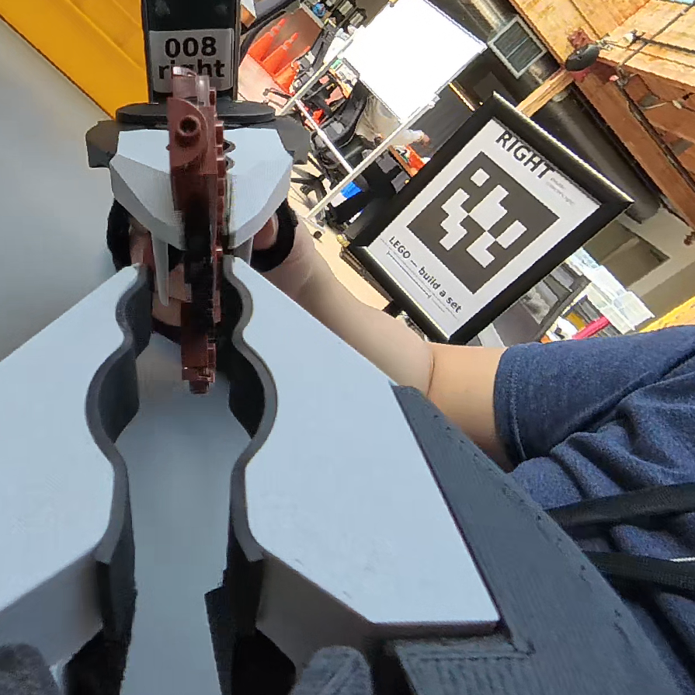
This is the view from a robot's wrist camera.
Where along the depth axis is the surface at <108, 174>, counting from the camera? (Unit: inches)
Somewhere near 17.2 in.
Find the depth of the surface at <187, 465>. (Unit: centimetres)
Roughly 29.9 cm from the viewpoint.
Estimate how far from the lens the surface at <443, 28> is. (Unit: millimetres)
I'd estimate 3991 mm.
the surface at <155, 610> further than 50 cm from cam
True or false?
false
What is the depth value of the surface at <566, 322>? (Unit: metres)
About 3.735 m from the camera.
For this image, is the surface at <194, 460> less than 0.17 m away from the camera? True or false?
false
